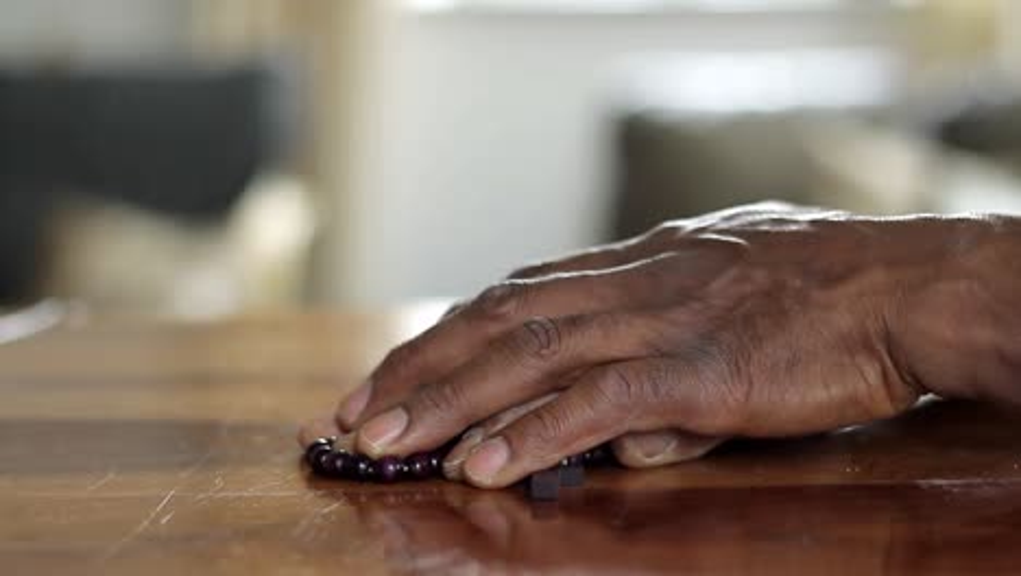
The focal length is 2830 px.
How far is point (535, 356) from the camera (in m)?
0.79
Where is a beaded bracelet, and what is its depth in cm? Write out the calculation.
Location: (433, 468)
Endpoints: (306, 461), (611, 461)
Size in the image = 611 - 306 = 305 px
Actual size ~ 8.3 cm
Distance from the camera = focal length * actual size / size in the image = 2830 * 8.3 / 305 = 77.0 cm
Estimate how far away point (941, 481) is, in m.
0.76
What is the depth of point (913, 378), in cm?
80.3
